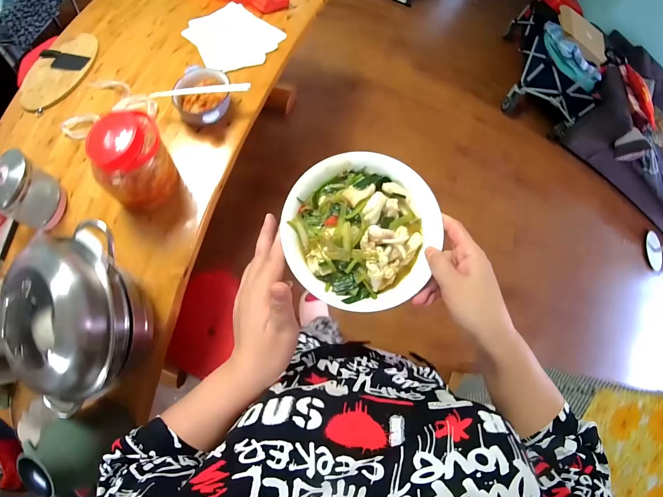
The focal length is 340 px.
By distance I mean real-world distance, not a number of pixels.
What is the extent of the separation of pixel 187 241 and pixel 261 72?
48.1 cm

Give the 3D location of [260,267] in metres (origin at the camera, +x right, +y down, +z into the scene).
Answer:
(-0.073, 0.020, 0.347)

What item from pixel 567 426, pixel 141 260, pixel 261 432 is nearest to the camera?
pixel 261 432

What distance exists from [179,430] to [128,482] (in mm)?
100

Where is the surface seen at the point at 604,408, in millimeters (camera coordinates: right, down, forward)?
(645, 369, 535)

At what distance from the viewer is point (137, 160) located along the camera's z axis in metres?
0.527

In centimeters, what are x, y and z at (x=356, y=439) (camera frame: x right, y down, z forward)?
(2.1, 15.7, 24.8)

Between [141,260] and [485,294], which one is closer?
[485,294]

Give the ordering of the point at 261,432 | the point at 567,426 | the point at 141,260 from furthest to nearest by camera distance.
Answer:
the point at 141,260 > the point at 567,426 > the point at 261,432

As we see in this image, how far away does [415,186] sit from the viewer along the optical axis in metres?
0.373

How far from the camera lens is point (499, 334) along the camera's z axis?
0.307 m

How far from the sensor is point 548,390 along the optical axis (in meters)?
0.299

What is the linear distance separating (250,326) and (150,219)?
1.650ft

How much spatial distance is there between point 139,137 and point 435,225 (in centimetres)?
52.6

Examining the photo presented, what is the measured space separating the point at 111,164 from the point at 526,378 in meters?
0.699

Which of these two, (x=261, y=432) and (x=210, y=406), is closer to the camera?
(x=261, y=432)

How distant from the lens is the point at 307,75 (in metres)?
1.780

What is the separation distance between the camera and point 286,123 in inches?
64.17

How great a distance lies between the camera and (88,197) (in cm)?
66.9

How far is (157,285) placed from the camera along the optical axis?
2.134ft

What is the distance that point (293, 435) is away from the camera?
0.793 ft

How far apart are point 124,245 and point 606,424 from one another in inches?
46.38
